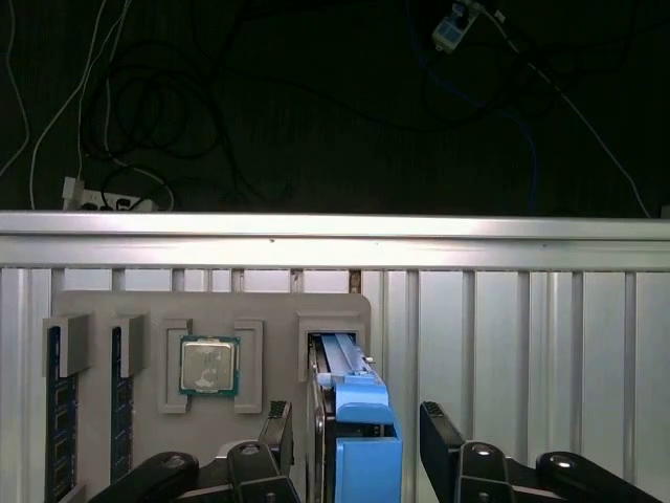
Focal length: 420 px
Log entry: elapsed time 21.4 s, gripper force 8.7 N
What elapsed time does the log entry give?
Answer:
The elapsed time is 21.4 s.
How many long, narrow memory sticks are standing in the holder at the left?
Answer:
There are two memory sticks.
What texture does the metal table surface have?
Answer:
Ribbed with parallel grooves
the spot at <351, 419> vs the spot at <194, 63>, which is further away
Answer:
the spot at <194, 63>
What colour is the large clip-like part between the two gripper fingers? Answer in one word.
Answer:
Blue
